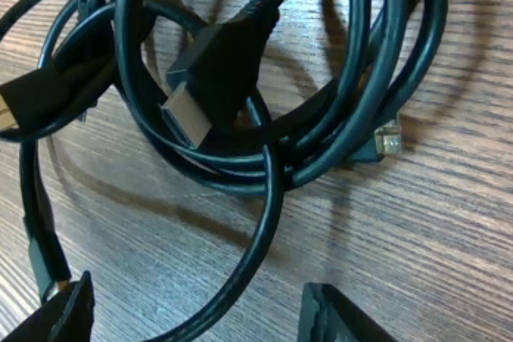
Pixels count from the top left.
In a straight line, how far is the plug at (213, 74) from the fingertips? roughly 56 mm
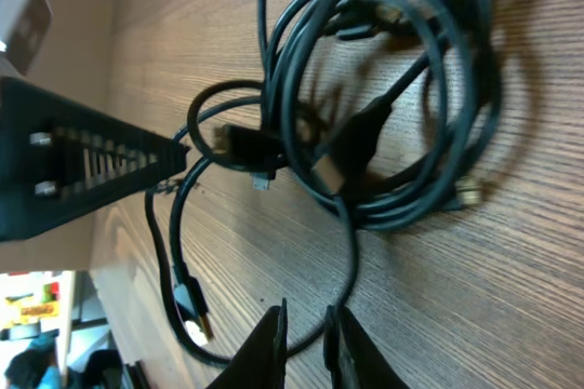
In a straight line, how far is the plug at (348, 150) from the fingertips? roughly 88 mm
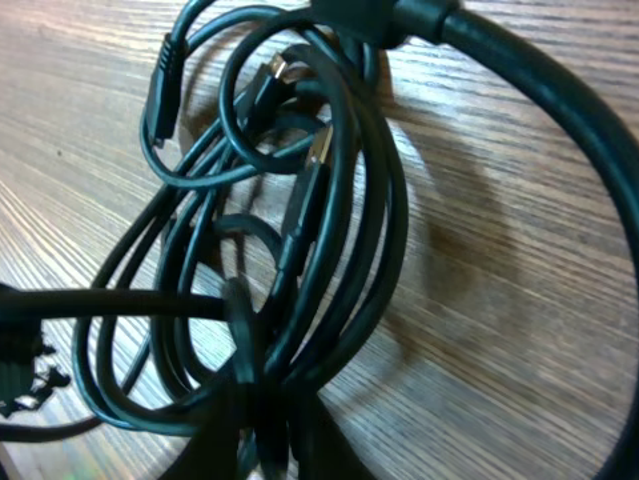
In a straight line, how far is the black plug at (167, 75) from the fingertips? roughly 136 mm
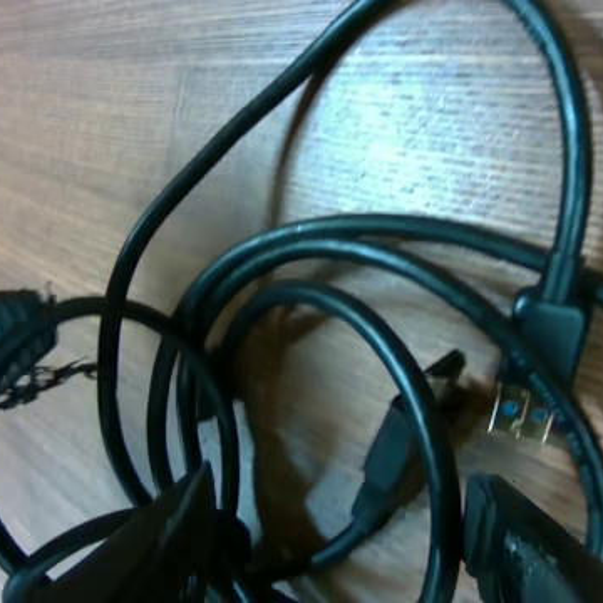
In a straight line, how far is the black plug at (394, 476) from the fingertips? roughly 32 mm
